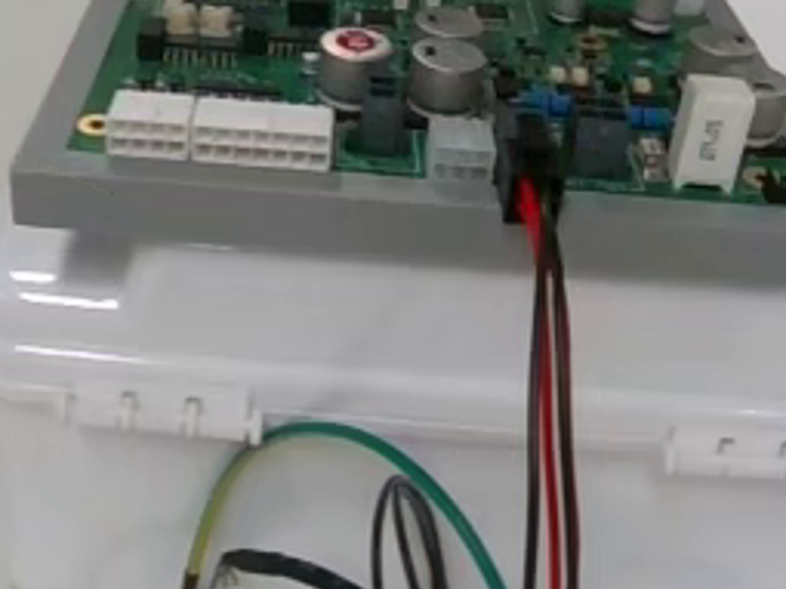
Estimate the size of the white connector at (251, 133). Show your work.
Physical size ≈ 3.1 cm
Endpoints: (192, 129), (330, 139)
Apparent size = √((330 − 192)² + (139 − 129)²) = 138 px
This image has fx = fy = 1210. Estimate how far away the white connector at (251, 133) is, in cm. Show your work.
Depth = focal length × physical size / apparent size = 1210 × 3.1 / 138 = 27.2 cm
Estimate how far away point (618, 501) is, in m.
0.315
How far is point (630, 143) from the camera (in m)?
0.298
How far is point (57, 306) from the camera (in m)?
0.289
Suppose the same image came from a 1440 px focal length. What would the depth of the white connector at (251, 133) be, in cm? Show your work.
Depth = focal length × physical size / apparent size = 1440 × 3.1 / 138 = 32.3 cm
